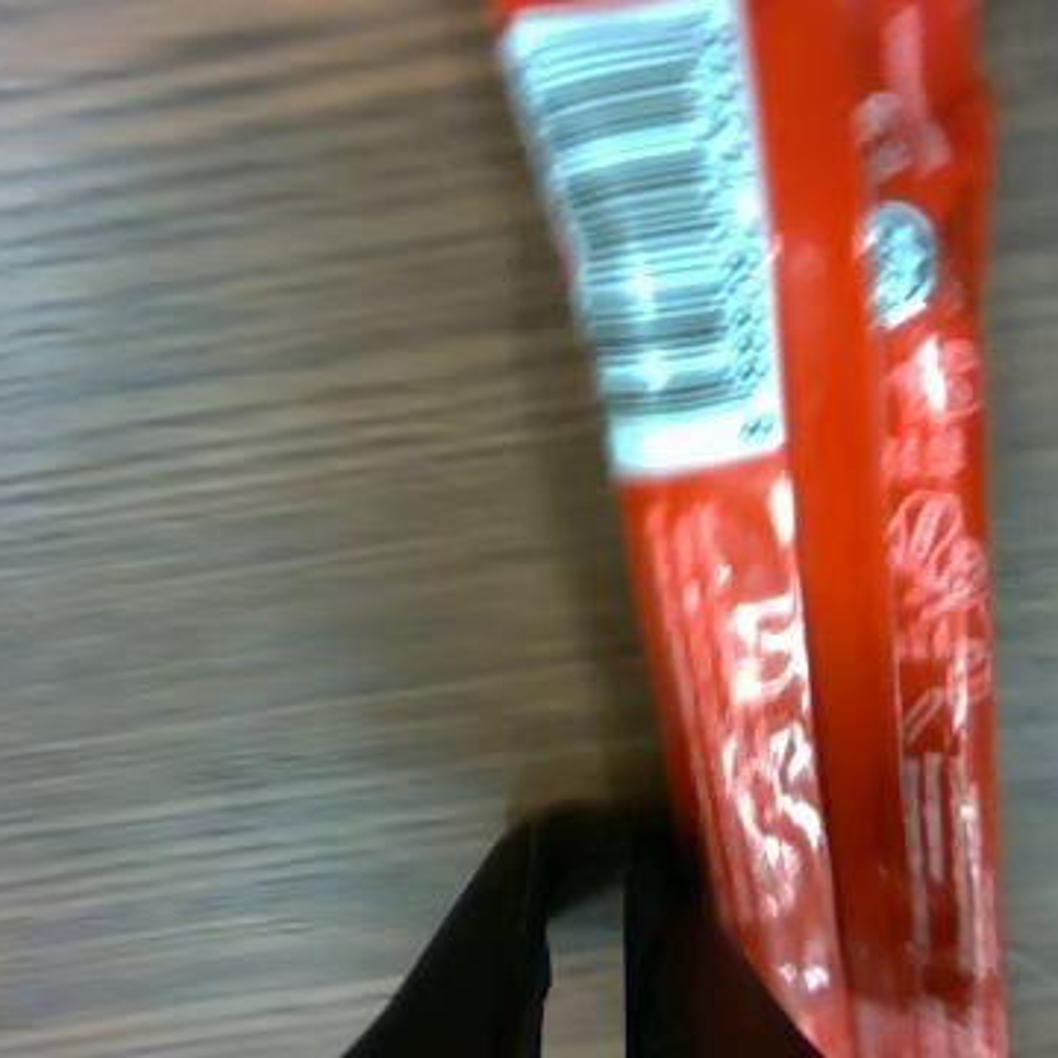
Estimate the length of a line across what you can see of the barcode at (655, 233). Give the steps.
Physical span ≈ 1.5 cm
Edges: (565, 245), (766, 220)
Span in the image = √((766 − 565)² + (245 − 220)²) = 203 px
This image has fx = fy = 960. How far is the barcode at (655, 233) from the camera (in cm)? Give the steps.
Distance from the camera = focal length × physical span / span in the image = 960 × 1.5 / 203 = 7.1 cm
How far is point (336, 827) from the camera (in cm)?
9.4
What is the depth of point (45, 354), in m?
0.079
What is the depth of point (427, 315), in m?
0.078
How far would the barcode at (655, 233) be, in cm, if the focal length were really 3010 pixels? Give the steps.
Distance from the camera = focal length × physical span / span in the image = 3010 × 1.5 / 203 = 22.2 cm
